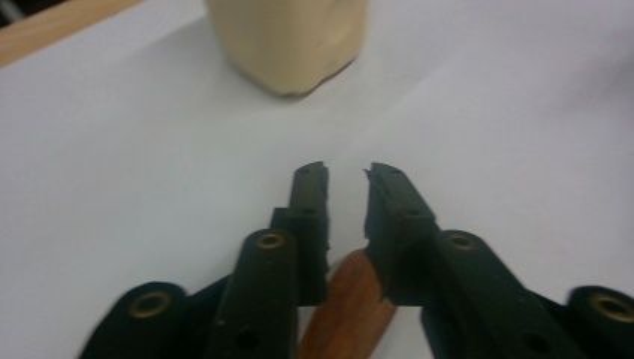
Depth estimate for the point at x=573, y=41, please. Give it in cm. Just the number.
24.3
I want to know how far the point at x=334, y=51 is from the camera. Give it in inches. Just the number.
7.9
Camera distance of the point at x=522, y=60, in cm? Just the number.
23.3
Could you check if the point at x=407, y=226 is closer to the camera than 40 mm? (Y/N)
N.
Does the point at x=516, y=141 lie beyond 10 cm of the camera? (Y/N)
Y.
